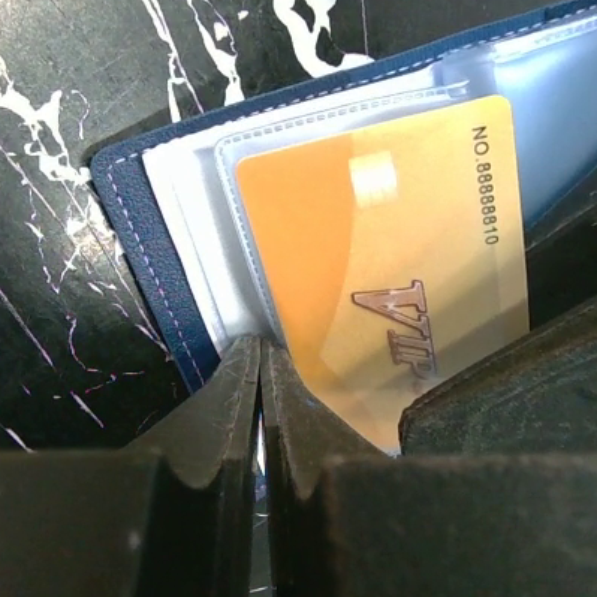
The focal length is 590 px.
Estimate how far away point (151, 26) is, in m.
0.125
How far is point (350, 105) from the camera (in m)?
0.120
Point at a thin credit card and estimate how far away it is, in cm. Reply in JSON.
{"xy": [388, 225], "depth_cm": 12.0}
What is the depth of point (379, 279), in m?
0.125
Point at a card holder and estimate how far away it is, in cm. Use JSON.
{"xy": [584, 66], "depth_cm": 11.9}
